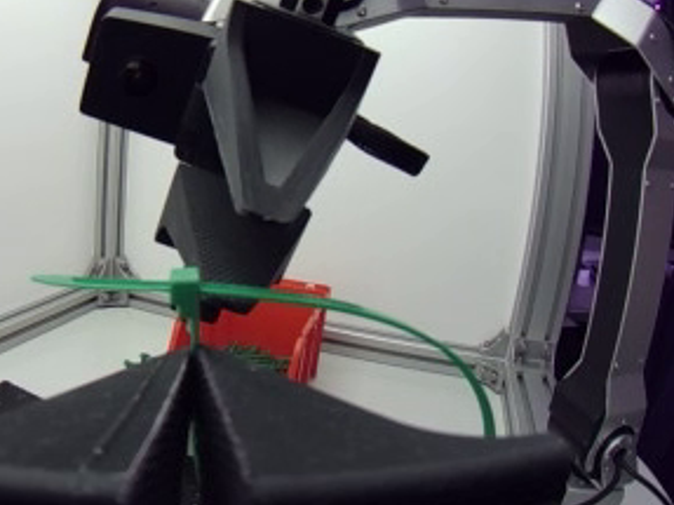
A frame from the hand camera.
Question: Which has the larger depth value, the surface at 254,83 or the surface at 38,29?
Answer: Probably the surface at 38,29.

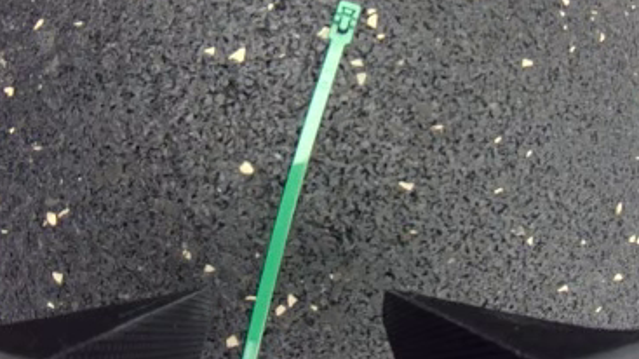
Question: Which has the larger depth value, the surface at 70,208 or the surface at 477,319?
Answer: Probably the surface at 70,208.

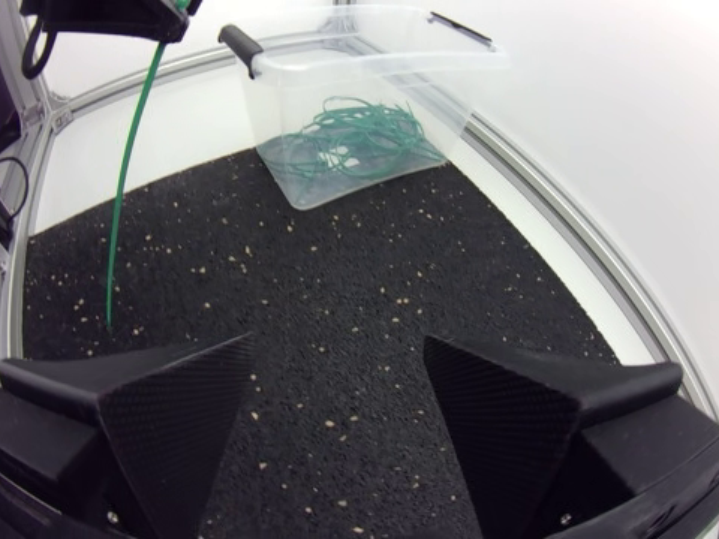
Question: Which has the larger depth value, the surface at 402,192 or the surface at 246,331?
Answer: Probably the surface at 402,192.

